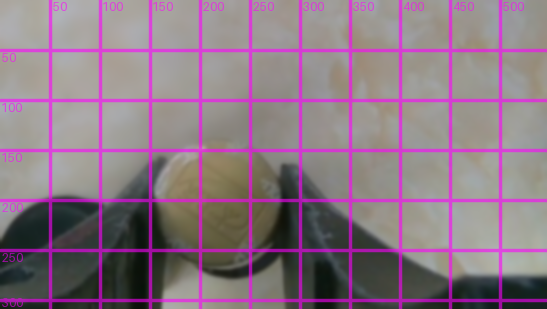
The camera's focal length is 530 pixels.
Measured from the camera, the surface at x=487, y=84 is 276 millimetres away.
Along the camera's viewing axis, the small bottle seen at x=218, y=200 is 113 millimetres out.
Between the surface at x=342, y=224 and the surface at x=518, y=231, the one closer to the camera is the surface at x=342, y=224.
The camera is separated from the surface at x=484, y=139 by 270 millimetres.
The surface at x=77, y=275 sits 75 millimetres from the camera.
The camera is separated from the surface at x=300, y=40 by 284 millimetres.
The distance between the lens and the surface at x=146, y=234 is 104 millimetres.
